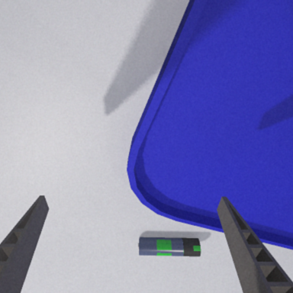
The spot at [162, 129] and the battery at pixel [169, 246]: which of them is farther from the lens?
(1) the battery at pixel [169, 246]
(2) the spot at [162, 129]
(1) the battery at pixel [169, 246]
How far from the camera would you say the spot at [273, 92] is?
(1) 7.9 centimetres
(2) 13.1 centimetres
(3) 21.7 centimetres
(2) 13.1 centimetres
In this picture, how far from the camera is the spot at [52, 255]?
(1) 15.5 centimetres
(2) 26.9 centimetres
(2) 26.9 centimetres
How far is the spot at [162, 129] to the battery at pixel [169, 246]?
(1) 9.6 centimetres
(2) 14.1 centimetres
(2) 14.1 centimetres
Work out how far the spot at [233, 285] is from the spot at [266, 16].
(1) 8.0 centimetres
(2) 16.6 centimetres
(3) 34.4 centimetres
(3) 34.4 centimetres
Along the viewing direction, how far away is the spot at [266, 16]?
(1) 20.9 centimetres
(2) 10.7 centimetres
(2) 10.7 centimetres
